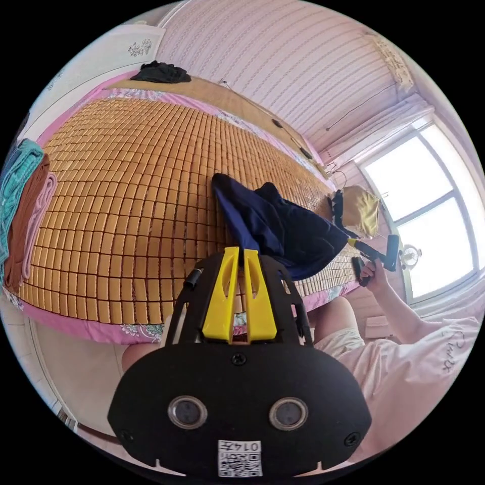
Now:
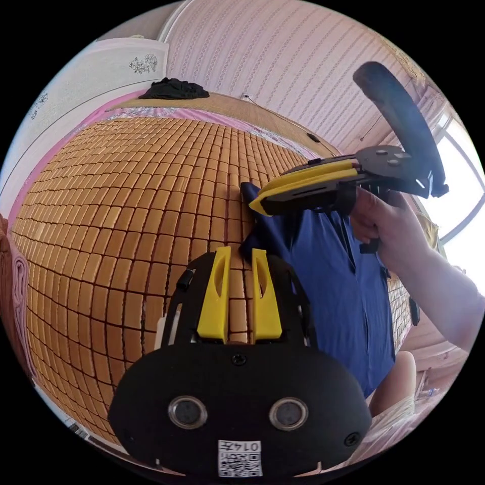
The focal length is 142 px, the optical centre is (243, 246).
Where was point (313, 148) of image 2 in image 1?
[273, 132]
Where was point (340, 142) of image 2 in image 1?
[306, 130]
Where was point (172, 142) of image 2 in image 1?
[162, 121]
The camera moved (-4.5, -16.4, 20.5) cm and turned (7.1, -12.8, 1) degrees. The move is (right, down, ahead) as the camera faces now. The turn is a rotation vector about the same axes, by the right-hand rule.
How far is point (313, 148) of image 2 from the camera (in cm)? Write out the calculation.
Same point in image 1: (273, 132)
Lens distortion: too large to triangulate
Depth ≈ 78.8 cm
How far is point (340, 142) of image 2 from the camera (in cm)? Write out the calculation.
Same point in image 1: (306, 130)
Lens distortion: too large to triangulate
Depth ≈ 139.5 cm
